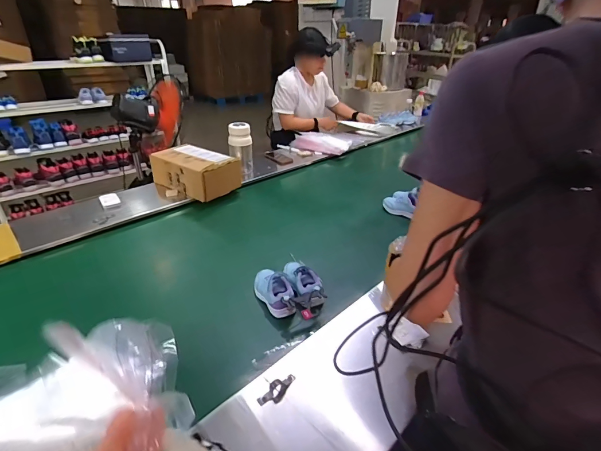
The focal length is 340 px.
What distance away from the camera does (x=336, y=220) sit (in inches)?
44.25

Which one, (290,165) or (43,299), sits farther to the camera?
(290,165)

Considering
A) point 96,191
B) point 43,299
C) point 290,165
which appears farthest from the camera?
point 96,191

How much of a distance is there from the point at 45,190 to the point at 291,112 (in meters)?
1.55

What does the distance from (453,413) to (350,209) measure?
0.74 m

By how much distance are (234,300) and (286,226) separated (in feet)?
1.07

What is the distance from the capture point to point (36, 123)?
1885 millimetres

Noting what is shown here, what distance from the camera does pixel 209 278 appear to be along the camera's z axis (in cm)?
121.1

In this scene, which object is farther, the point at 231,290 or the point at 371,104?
the point at 371,104

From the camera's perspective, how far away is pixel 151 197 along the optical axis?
125.0 centimetres

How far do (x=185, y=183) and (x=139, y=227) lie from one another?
0.22 m

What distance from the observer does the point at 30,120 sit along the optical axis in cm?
186.6

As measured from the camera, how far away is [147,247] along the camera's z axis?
45.59 inches

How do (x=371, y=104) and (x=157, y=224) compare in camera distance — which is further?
(x=371, y=104)

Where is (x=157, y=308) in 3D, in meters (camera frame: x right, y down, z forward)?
(-0.485, 0.284, 1.157)

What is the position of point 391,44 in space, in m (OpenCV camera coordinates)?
(0.677, -1.339, 2.516)

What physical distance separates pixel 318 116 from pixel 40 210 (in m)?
1.78

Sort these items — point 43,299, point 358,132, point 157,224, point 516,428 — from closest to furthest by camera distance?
point 516,428, point 43,299, point 157,224, point 358,132

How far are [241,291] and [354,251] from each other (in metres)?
0.43

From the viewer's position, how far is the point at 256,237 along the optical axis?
1204 millimetres

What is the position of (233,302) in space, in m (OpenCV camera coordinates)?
(-0.240, 0.275, 1.219)

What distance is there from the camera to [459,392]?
0.45 meters

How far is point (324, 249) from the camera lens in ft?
3.71
